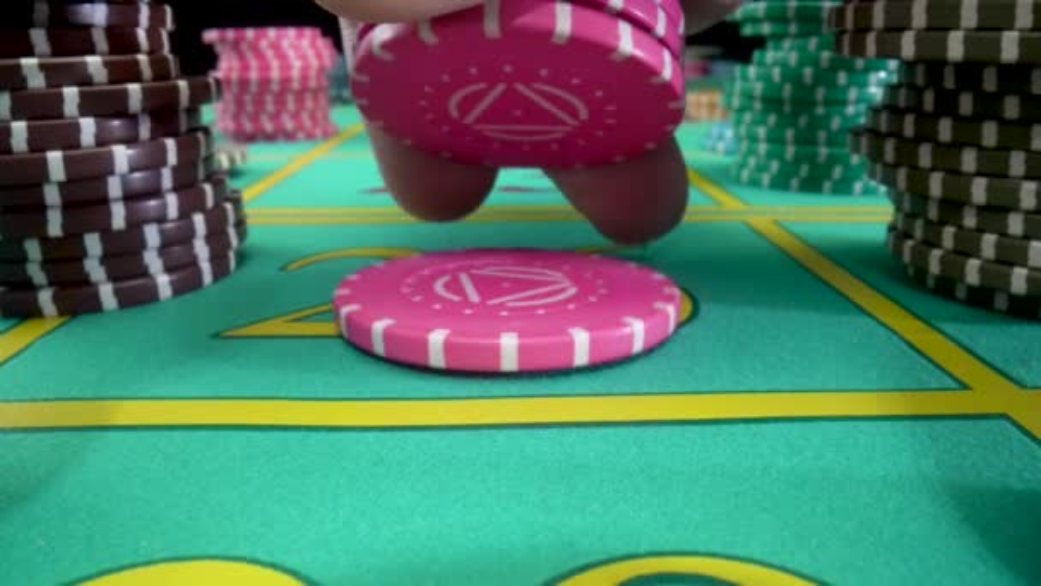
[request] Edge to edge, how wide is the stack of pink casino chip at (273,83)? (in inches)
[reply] 1.6 inches
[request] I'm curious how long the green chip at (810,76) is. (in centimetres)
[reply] 3.4 centimetres
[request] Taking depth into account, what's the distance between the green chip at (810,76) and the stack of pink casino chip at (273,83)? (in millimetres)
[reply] 170 millimetres
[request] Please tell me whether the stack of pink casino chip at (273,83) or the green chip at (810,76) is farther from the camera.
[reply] the stack of pink casino chip
